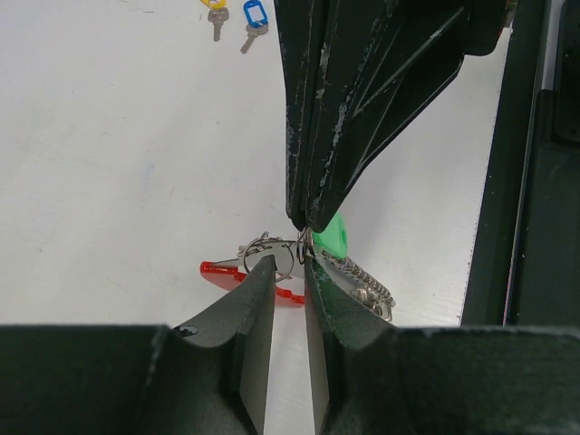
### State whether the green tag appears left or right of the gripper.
right

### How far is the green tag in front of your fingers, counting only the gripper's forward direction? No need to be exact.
14 millimeters

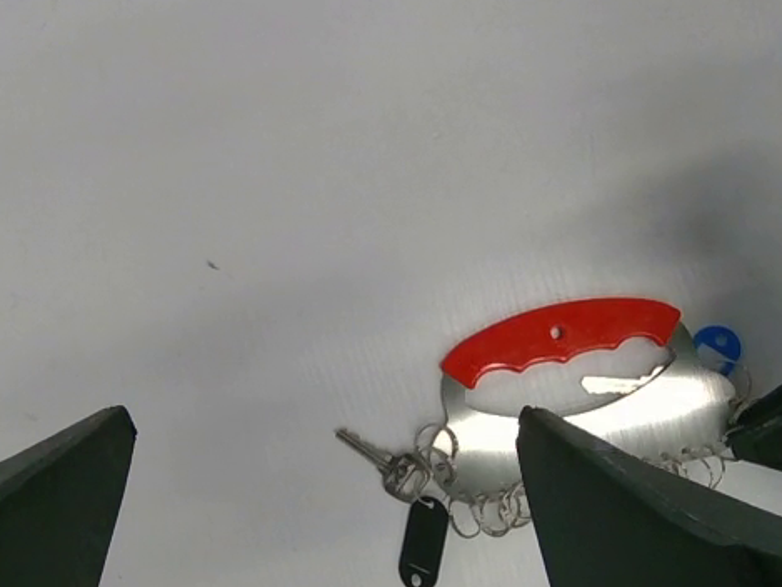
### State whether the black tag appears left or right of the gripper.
right

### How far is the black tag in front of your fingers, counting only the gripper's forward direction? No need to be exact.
59 millimeters

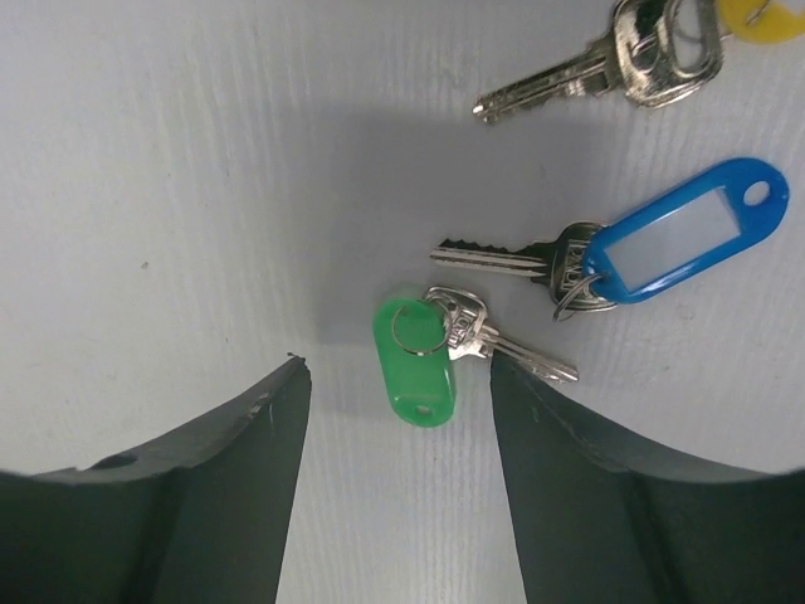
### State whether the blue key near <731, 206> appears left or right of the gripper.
right

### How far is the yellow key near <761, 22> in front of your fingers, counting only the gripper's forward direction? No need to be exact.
33 millimeters

